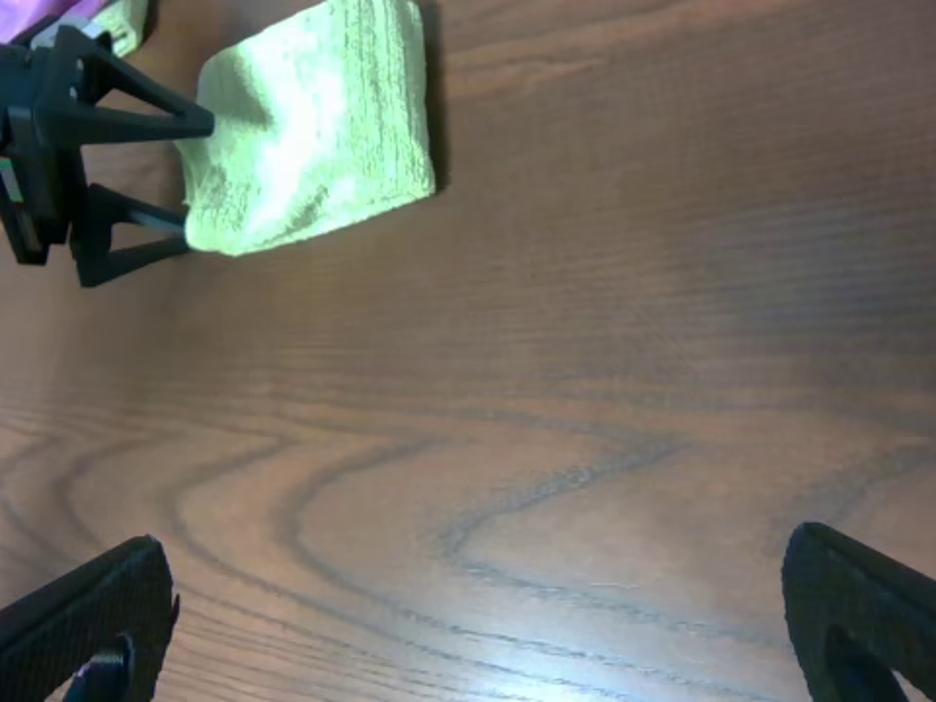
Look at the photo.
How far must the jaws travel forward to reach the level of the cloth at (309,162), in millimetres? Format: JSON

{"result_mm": 268}

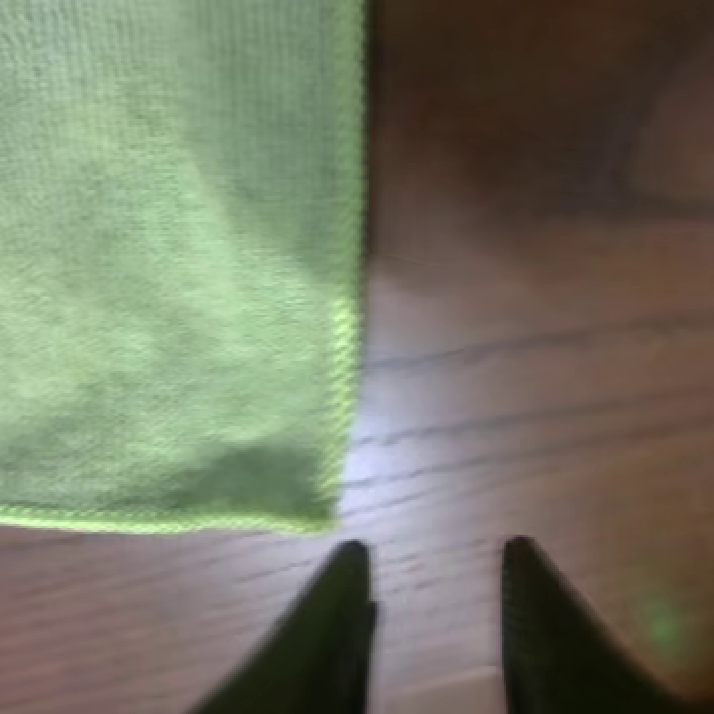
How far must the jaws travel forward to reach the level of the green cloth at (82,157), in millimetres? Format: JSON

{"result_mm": 56}

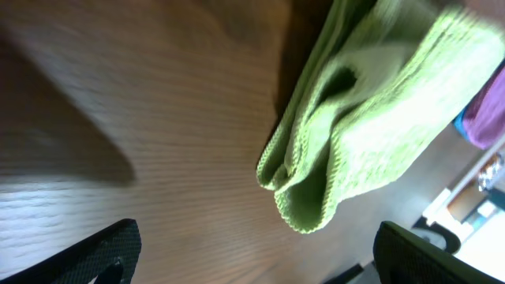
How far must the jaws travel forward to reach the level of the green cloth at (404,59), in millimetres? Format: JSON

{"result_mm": 23}

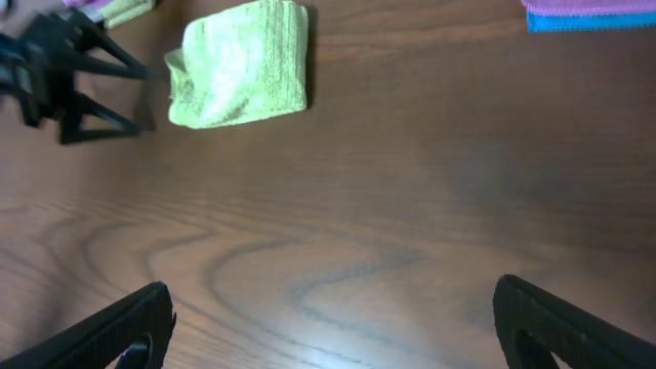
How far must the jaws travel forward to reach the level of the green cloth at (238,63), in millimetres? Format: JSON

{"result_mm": 283}

